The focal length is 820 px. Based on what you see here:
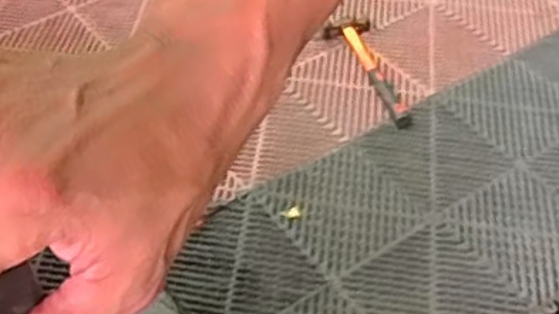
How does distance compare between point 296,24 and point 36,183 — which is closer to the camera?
point 36,183

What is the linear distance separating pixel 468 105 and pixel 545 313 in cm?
41.4

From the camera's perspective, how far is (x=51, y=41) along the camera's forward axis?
1552 mm

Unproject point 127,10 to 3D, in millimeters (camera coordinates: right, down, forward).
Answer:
(-303, -291, 1602)

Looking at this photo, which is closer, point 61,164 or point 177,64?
point 61,164

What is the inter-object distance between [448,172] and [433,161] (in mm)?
32

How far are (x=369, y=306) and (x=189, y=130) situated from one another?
35.90 inches

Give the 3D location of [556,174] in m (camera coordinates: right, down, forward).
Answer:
(0.445, 0.027, 1.354)

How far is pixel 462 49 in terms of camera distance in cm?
153.9

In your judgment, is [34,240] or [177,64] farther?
[177,64]

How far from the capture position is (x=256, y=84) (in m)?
0.299

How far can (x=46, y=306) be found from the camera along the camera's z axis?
28.3 centimetres

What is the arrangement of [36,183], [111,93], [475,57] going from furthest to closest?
[475,57]
[111,93]
[36,183]

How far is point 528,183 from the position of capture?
52.65 inches

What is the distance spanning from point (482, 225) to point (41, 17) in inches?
35.89

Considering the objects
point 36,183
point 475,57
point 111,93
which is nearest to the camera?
point 36,183

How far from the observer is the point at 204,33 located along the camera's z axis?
0.295m

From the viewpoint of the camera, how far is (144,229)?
276 mm

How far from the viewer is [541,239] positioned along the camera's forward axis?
4.126 feet

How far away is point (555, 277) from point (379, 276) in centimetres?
25.6

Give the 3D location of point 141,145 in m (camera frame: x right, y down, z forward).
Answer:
(-0.047, -0.004, 0.275)

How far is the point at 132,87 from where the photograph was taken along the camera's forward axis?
28.3 cm
